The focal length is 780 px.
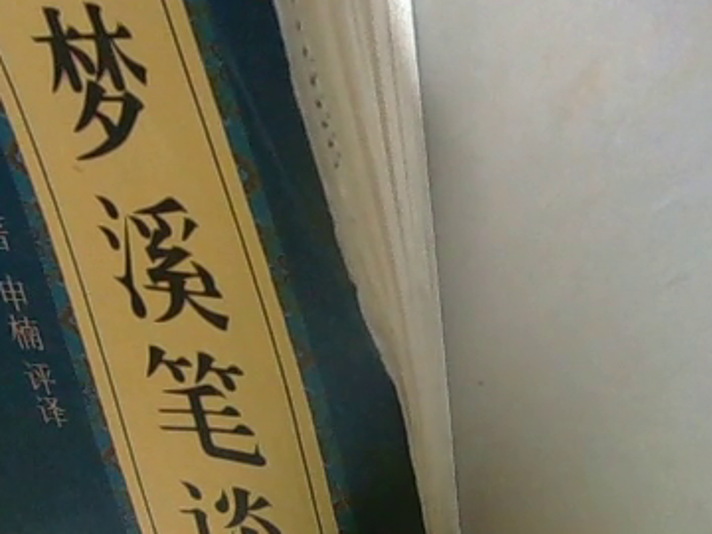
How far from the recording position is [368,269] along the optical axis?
0.071m

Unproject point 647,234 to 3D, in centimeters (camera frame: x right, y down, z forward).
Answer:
(2.7, -0.3, 7.0)

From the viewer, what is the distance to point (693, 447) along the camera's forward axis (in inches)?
2.98

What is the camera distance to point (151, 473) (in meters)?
0.094

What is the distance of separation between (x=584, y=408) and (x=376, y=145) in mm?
36

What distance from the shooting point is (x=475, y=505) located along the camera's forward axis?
0.293 ft

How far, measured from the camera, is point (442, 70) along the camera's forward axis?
7.2 cm

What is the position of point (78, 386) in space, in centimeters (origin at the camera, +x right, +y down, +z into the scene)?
(-3.3, 1.4, 9.4)

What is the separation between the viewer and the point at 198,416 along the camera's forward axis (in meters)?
0.087

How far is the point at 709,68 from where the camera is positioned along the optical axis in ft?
0.206

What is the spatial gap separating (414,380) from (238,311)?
1.9 centimetres

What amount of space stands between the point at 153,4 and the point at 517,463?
5.9 centimetres

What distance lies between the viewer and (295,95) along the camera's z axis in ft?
0.222

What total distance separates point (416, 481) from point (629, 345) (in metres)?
0.025

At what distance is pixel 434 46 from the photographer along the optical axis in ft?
0.235

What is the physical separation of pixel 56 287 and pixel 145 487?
0.027 m

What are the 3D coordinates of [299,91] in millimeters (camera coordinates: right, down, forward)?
(-5, -15, 67)
